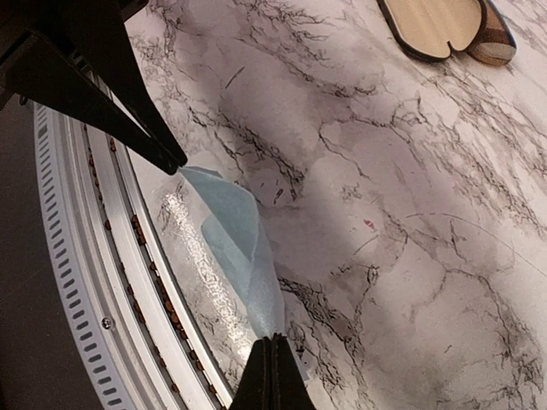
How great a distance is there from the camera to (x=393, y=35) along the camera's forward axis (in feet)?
0.74

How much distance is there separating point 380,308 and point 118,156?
26.4 centimetres

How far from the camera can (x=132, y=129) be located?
0.10 meters

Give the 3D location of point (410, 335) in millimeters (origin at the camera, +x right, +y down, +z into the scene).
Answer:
(101, 93, 177)

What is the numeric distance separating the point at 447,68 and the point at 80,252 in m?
0.39

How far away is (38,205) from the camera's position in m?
0.26

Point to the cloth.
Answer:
(239, 240)

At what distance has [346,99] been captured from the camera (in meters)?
0.23

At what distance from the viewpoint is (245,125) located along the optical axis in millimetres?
240

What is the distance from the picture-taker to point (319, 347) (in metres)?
0.18

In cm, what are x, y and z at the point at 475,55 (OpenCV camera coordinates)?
(20.3, -14.4, 21.2)

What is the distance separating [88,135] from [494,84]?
1.421 feet

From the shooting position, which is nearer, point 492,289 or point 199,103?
point 492,289

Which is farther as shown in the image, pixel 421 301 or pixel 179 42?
pixel 179 42

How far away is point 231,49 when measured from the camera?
26.9cm

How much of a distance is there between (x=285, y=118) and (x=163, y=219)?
129mm

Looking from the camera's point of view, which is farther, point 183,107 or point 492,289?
point 183,107

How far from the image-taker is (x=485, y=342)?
0.16 m
